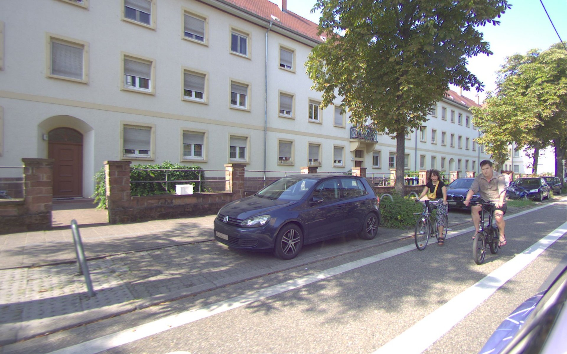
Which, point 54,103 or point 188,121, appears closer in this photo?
point 54,103

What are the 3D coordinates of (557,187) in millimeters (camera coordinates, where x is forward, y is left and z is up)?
(24180, -22905, -1107)

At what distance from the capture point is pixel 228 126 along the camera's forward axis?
16.5 m

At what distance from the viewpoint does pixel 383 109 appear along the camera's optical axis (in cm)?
951

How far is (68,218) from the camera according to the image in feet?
26.8

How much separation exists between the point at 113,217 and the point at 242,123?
1055cm

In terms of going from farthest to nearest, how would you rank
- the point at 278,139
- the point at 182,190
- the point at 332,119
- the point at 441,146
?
the point at 441,146 → the point at 332,119 → the point at 278,139 → the point at 182,190

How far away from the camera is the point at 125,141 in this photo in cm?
1333

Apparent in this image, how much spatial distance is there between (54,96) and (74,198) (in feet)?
13.4

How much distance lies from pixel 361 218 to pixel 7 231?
7643 mm

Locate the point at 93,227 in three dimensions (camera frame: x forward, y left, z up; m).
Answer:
(7.02, 4.46, -1.25)

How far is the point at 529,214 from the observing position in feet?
37.5

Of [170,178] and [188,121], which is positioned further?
[188,121]

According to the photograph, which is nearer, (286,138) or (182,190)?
(182,190)

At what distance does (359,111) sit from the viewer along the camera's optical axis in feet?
38.4

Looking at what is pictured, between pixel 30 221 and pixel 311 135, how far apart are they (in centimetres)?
1665

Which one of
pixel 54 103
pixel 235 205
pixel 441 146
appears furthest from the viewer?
pixel 441 146

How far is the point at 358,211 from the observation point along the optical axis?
20.9 ft

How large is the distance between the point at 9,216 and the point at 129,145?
7510mm

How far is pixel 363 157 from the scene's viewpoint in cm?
2478

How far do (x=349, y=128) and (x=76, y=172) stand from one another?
18311 millimetres

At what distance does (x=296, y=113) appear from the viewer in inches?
782

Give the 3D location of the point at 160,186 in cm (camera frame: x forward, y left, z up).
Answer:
(892, 364, -37)
